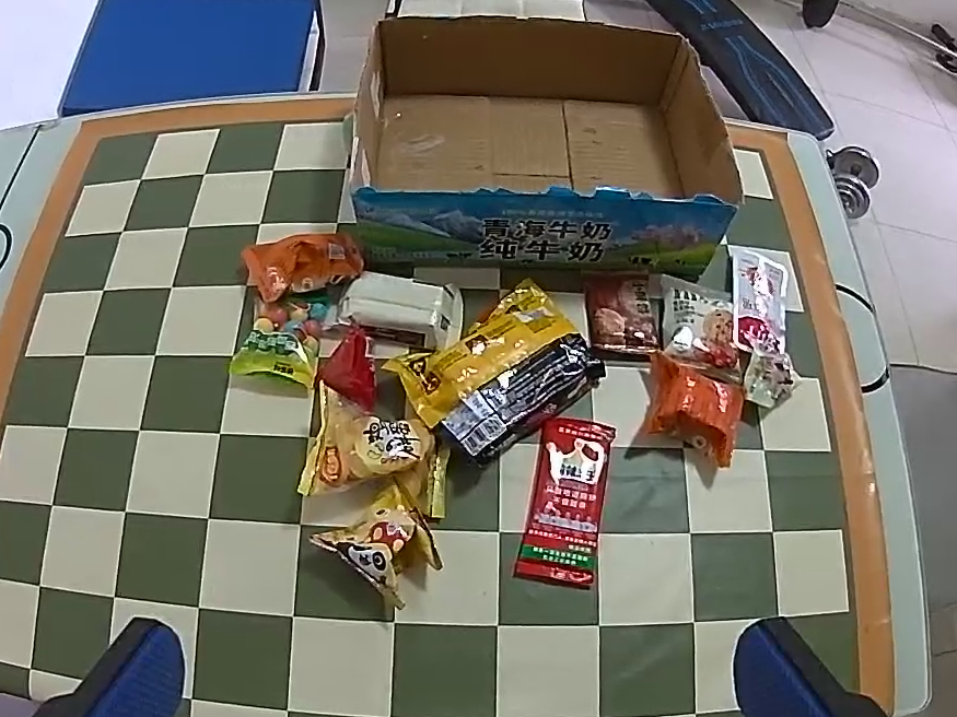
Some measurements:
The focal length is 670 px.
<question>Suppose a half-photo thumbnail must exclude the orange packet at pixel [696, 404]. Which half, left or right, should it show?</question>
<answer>left</answer>
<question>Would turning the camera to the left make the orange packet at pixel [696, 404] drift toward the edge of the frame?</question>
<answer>yes</answer>
